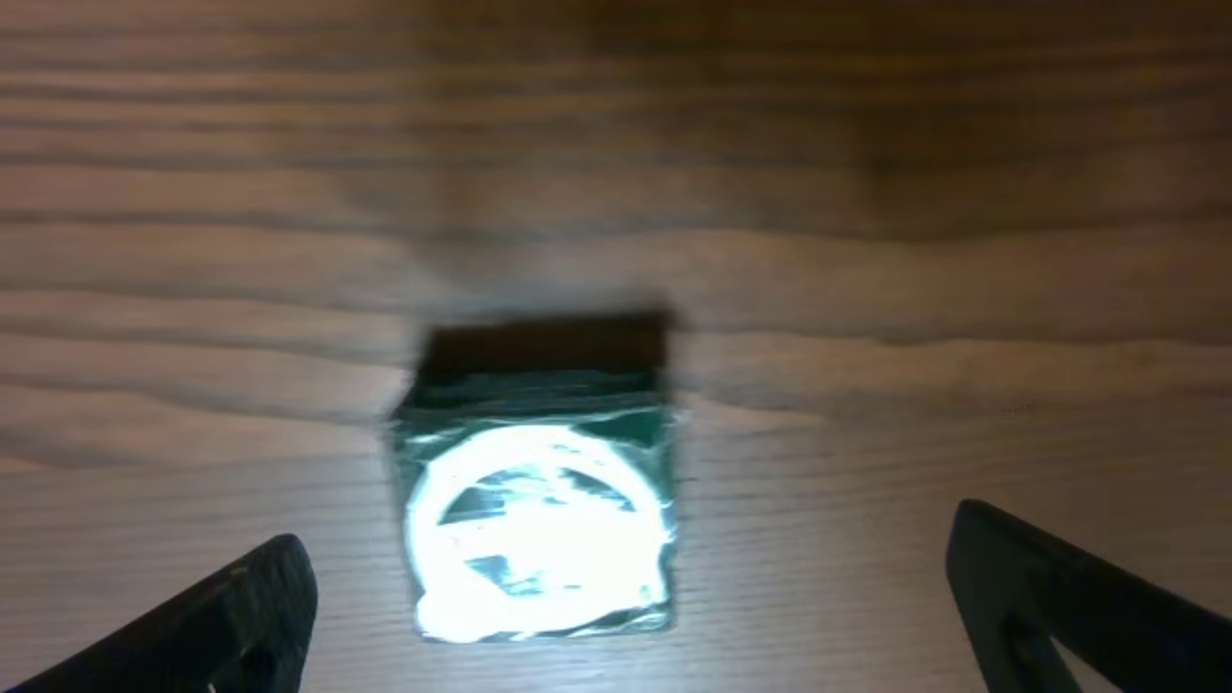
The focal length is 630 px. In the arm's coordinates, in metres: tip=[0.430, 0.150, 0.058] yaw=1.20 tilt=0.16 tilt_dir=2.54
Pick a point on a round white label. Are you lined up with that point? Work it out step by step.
Round white label: pixel (539, 511)
Going straight down, the gripper lands at: (603, 452)
Error right in the picture ≈ -0.014 m
Error up in the picture ≈ -0.014 m
Picture right, in the arm's axes = (cos(yaw), sin(yaw)) = (cos(1.20), sin(1.20)) = (0.362, 0.932)
Picture up, in the arm's axes = (-sin(yaw), cos(yaw)) = (-0.932, 0.362)
Move = error right × picture right + error up × picture up = -0.014 × (0.362, 0.932) + (-0.014) × (-0.932, 0.362) = (0.008, -0.018) m
Goal = tip + move = (0.430, 0.150) + (0.008, -0.018) = (0.438, 0.132) m
Length of the move = √(0.008² + (-0.018)²) = 0.01970 m
Lined up (within 0.02 m)? 0.01970 < 0.02, so yes
